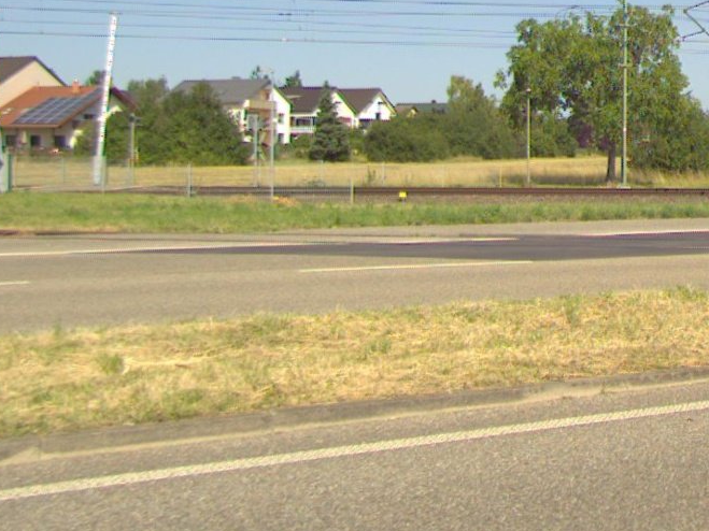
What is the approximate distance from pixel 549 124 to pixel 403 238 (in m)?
37.5

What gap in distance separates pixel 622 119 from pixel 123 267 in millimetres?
39627

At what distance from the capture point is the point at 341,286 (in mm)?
11588

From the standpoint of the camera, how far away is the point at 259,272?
1273 centimetres

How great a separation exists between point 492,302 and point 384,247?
6280 mm

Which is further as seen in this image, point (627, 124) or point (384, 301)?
point (627, 124)

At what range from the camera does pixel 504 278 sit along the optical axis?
469 inches

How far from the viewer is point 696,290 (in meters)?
9.70

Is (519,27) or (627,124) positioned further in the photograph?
(519,27)

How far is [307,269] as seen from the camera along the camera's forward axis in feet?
42.9

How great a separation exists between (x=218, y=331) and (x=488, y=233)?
952cm

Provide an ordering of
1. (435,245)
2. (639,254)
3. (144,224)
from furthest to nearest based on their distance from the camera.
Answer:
(144,224) > (435,245) > (639,254)

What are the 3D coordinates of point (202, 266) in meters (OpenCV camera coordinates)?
(-1.69, -0.02, 13.35)

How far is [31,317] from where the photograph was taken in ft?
33.3

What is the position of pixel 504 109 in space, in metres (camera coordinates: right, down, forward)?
(7.50, -7.67, 54.38)

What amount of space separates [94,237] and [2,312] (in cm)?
692

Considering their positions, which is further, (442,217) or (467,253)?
(442,217)

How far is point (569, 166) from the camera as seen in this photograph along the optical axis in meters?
58.8

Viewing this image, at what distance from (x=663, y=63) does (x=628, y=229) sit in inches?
1343

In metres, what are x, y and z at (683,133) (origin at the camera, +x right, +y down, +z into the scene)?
(19.13, -7.31, 60.26)

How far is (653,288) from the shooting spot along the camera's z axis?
384 inches

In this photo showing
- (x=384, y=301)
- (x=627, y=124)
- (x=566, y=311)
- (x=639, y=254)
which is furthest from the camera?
(x=627, y=124)

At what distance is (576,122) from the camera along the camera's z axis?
5515 centimetres
